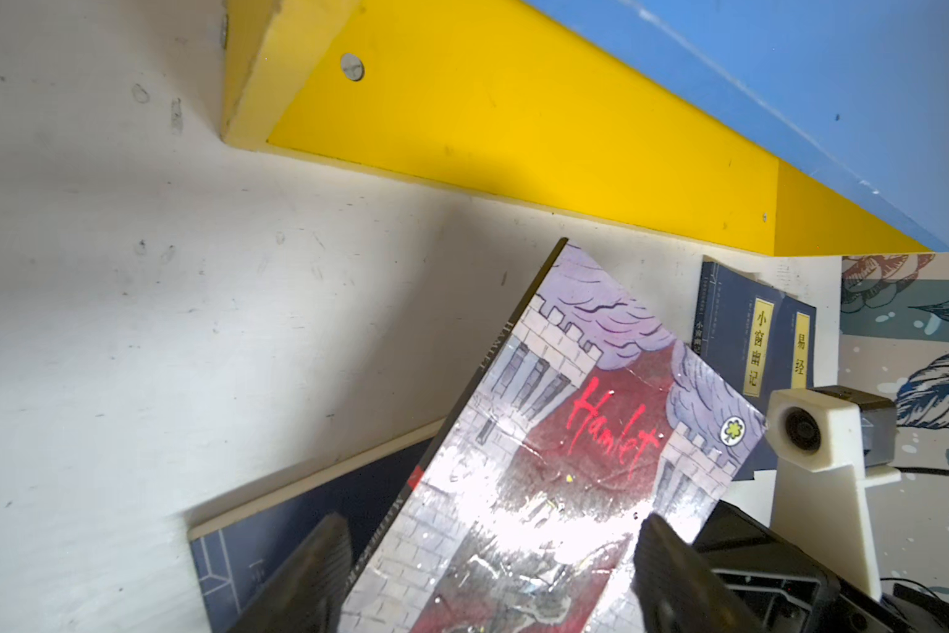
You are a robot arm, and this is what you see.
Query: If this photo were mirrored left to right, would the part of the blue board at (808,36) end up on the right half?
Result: no
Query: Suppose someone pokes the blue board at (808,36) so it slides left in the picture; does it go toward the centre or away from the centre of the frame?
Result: toward the centre
